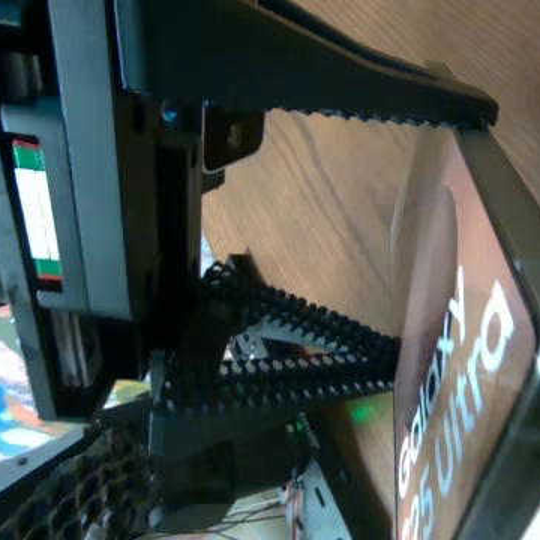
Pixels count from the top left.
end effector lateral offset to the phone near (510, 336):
0.8 in to the right
